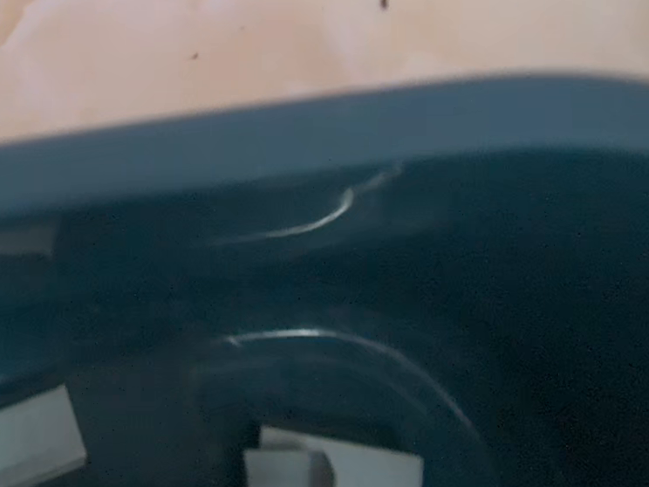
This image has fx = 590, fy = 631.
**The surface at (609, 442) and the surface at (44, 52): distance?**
Straight line: 108 mm.

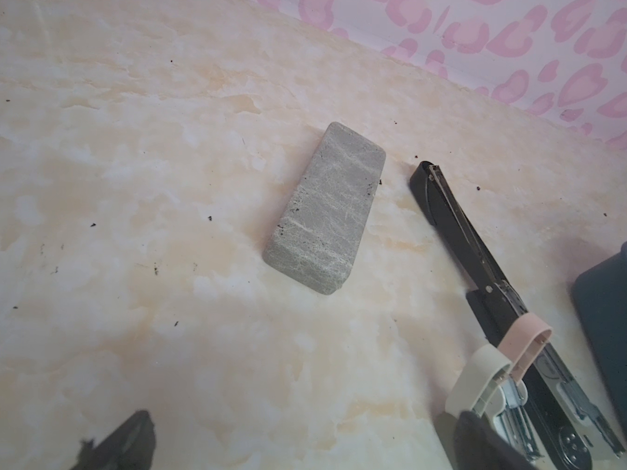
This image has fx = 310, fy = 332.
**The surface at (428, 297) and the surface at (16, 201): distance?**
Straight line: 330 mm.

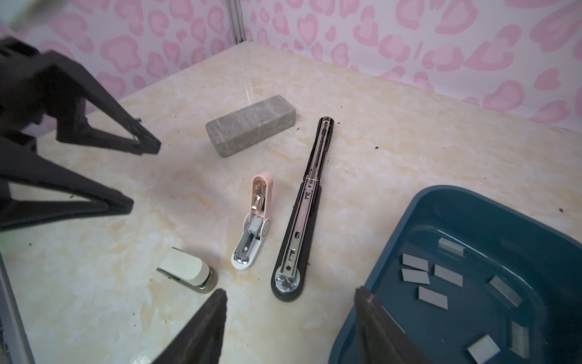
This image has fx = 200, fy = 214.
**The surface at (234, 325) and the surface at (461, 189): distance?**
Straight line: 276 mm.

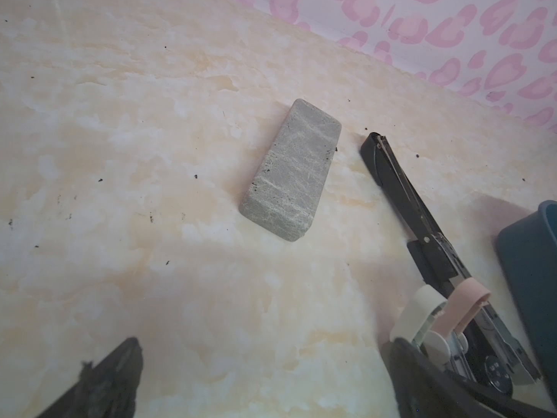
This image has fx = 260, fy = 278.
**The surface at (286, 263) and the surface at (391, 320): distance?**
Straight line: 115 mm.

